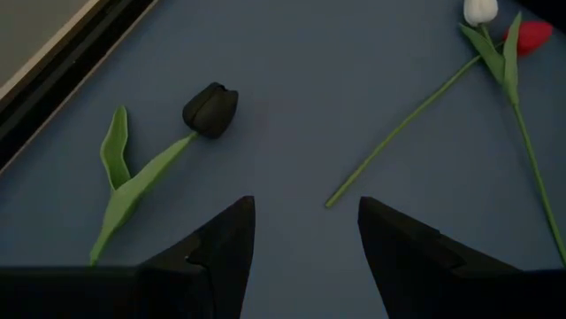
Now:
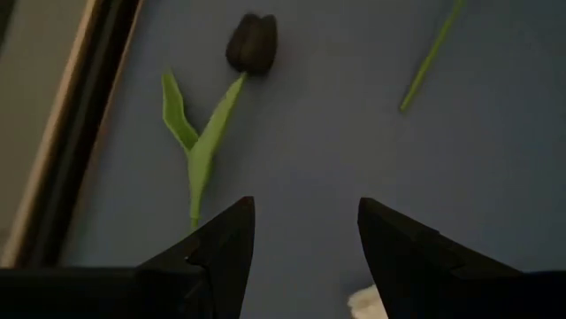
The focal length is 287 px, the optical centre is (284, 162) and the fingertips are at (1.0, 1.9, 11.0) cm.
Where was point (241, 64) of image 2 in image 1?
[193, 125]
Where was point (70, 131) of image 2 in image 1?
out of view
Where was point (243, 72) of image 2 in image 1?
[194, 131]
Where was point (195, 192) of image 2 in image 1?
[104, 233]
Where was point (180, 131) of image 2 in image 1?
[113, 168]
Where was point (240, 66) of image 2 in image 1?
[192, 126]
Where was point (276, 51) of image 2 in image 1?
[231, 122]
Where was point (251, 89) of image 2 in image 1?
[197, 148]
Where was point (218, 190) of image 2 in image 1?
[127, 237]
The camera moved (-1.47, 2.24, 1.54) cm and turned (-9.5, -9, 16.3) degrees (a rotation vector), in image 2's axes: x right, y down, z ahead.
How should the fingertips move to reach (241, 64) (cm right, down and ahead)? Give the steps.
In image 1: (193, 125)
Lens distortion: small
With the camera's turn undone = (193, 125) rotated by (9.5, 9, -16.3) degrees = (225, 99)
Parallax in y = 99 - 64 = 35 px
Pixels from centre = 99 - 162 = -63 px
Depth = (focal length × move down - pixels from centre × move ahead) / parallax = (287 × 2.24 - (-63) × 1.54) / 35 = (642.88 - (-97.02)) / 35 = 739.9 / 35 = 21.1 cm
Right of the camera = (x - centre x) × depth / focal length = (241 - 284) × 21.1 / 287 = -3.2 cm
Down from the camera = (y - centre y) × depth / focal length = (64 - 162) × 21.1 / 287 = -7.2 cm
Offset = (right, down, depth) - fingertips = (-3.2, -7.2, 21.1) - (1.0, 1.9, 11.0) = (-4.2, -9.1, 10.1) cm
Between the fingers? no
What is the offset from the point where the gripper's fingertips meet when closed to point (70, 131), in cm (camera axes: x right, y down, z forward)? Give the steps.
In image 1: out of view, so can't triangulate
Depth ≈ 21.7 cm
Right of the camera ≈ -16.4 cm
Down from the camera ≈ -2.3 cm
Offset = (right, down, depth) - fingertips = (-16.4, -2.3, 21.7) - (1.0, 1.9, 11.0) = (-17.4, -4.2, 10.7) cm
Between the fingers? no
